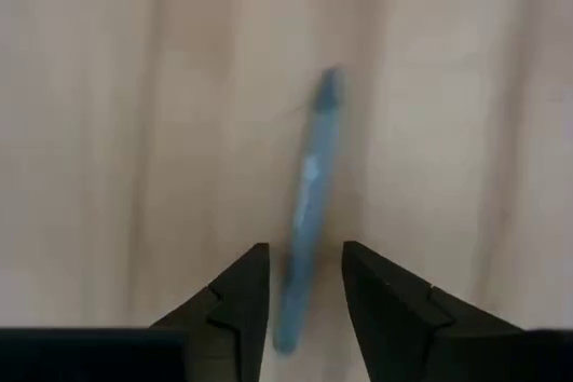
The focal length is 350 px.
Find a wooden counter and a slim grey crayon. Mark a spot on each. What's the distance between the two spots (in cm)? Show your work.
Wooden counter: pixel (55, 162), depth ≈ 10.8 cm
Slim grey crayon: pixel (310, 205), depth ≈ 11.0 cm
Difference in the image plane ≈ 8.1 cm
Depth difference = 11.0 − 10.8 = 0.2 cm
Straight-line distance = √(difference in the image plane² + depth difference²) = √(8.1² + 0.2²) = 8.1 cm
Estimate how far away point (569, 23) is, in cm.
10.8
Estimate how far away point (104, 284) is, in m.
0.111
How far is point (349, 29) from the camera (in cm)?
10.7
